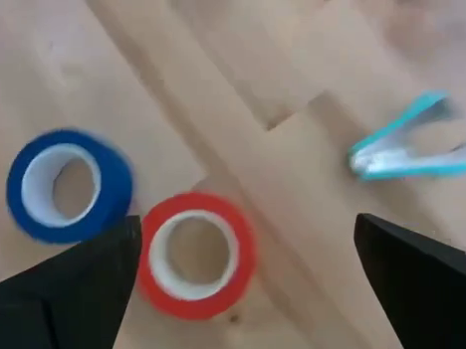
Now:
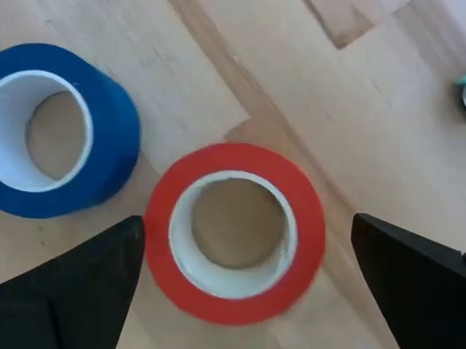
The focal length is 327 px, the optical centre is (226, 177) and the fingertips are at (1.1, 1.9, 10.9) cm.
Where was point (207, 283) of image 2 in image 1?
[175, 291]
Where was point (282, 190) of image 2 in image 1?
[228, 224]
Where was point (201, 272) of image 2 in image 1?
[171, 283]
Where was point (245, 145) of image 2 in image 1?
[205, 193]
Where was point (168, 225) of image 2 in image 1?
[149, 249]
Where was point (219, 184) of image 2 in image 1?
[186, 221]
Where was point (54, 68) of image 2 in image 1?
[76, 143]
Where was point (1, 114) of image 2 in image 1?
[39, 175]
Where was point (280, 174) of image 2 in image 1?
[224, 213]
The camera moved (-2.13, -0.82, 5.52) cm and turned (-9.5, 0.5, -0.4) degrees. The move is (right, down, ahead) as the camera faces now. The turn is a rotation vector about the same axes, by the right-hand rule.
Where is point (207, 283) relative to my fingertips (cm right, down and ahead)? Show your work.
Match in image 1: (175, 291)
Lens distortion: small
Without the rotation = (175, 291) rotated by (9.5, -0.5, 0.4) degrees = (174, 233)
Parallax in y = 233 − 283 = -50 px
Pixels from centre = 233 − 177 = 56 px
Depth = (focal length × move down − pixels from centre × move ahead) ÷ parallax = (327 × (-0.82) − 56 × 5.52) ÷ (-50) = (-268.14 − 309.12) ÷ (-50) = -577.26 ÷ (-50) = 11.5 cm
Right of the camera = (x − centre x) × depth ÷ focal length = (207 − 226) × 11.5 ÷ 327 = -0.7 cm
Down from the camera = (y − centre y) × depth ÷ focal length = (283 − 177) × 11.5 ÷ 327 = 3.7 cm
Offset = (right, down, depth) − fingertips = (-0.7, 3.7, 11.5) − (1.1, 1.9, 10.9) = (-1.8, 1.8, 0.6) cm
Between the fingers? no
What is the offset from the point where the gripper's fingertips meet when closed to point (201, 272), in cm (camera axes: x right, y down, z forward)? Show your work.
Match in image 1: (171, 283)
Lens distortion: small
Without the rotation = (171, 283) rotated by (9.5, -0.5, 0.4) degrees = (170, 225)
Parallax in y = 225 − 272 = -47 px
Pixels from centre = 225 − 177 = 48 px
Depth = (focal length × move down − pixels from centre × move ahead) ÷ parallax = (327 × (-0.82) − 48 × 5.52) ÷ (-47) = (-268.14 − 264.96) ÷ (-47) = -533.1 ÷ (-47) = 11.3 cm
Right of the camera = (x − centre x) × depth ÷ focal length = (201 − 226) × 11.3 ÷ 327 = -0.9 cm
Down from the camera = (y − centre y) × depth ÷ focal length = (272 − 177) × 11.3 ÷ 327 = 3.3 cm
Offset = (right, down, depth) − fingertips = (-0.9, 3.3, 11.3) − (1.1, 1.9, 10.9) = (-2.0, 1.4, 0.4) cm
Between the fingers? maybe
